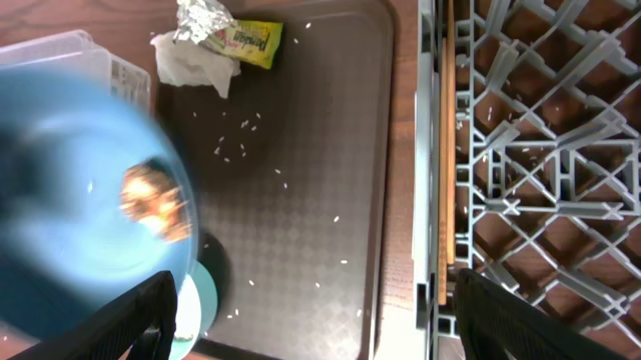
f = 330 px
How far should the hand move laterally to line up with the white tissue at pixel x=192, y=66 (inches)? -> 6in left
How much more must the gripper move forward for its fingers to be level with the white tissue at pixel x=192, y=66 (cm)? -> 35cm
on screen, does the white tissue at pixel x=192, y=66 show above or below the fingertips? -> above
